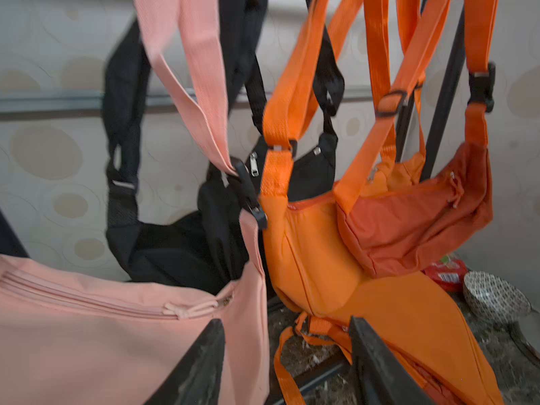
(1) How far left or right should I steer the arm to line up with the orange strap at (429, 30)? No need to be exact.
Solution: 171 millimeters to the right
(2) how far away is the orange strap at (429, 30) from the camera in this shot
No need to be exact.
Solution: 268 millimeters
